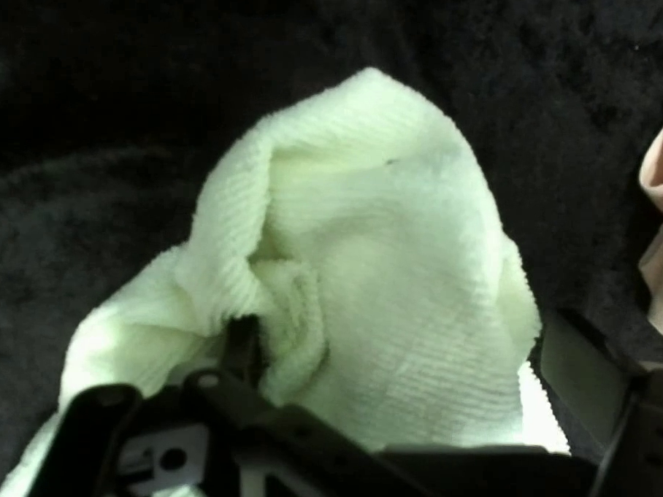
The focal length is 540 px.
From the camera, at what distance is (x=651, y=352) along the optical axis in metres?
0.216

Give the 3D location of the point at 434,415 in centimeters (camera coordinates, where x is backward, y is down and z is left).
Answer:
(-13.1, 4.1, -2.5)

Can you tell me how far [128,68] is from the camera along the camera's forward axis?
0.140m

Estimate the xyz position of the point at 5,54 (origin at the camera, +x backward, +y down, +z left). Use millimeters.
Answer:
(-131, -49, 82)

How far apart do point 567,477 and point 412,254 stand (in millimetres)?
62

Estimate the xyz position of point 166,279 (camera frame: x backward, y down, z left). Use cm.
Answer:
(-14.3, 0.9, 4.5)

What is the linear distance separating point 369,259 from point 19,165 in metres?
0.096

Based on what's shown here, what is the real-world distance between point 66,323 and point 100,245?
1.02 inches

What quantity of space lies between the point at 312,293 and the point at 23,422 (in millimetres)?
97

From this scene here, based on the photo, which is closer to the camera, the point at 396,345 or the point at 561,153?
the point at 396,345

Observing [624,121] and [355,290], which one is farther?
[624,121]

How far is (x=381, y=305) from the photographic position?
0.457ft

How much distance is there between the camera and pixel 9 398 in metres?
0.154

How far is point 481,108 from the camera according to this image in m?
0.171

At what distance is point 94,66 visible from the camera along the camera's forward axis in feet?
0.452

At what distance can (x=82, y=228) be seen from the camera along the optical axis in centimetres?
14.7

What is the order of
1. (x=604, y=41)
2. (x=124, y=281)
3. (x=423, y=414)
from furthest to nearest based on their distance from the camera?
(x=604, y=41) > (x=124, y=281) > (x=423, y=414)

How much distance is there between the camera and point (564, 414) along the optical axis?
21.1 centimetres

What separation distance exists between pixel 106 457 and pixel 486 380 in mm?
86

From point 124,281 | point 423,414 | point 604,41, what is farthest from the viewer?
point 604,41

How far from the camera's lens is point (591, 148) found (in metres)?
0.185

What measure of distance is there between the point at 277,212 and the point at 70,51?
0.221 feet
